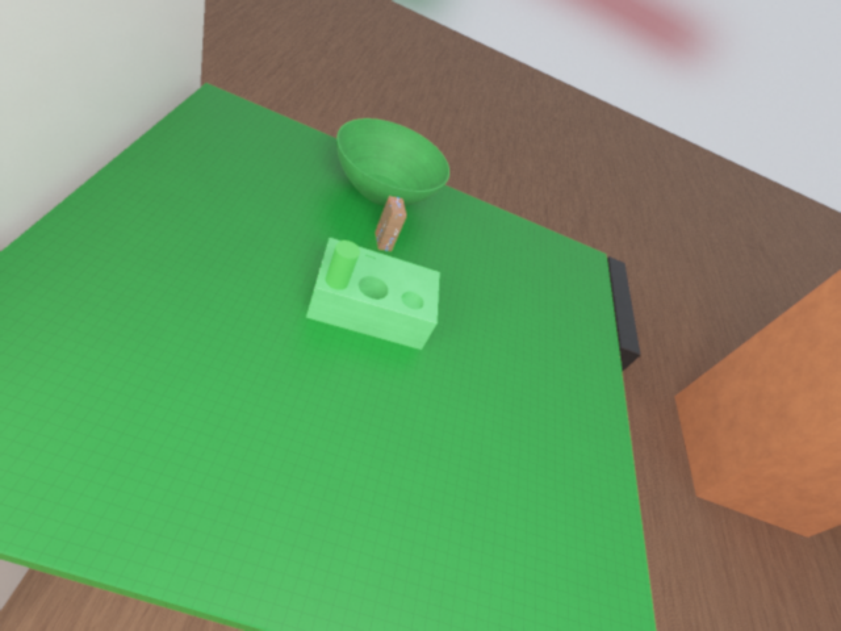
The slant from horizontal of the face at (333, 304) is 90°.
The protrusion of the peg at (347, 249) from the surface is 7 cm.
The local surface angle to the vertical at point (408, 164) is 42°.
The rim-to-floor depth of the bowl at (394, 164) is 9 cm.
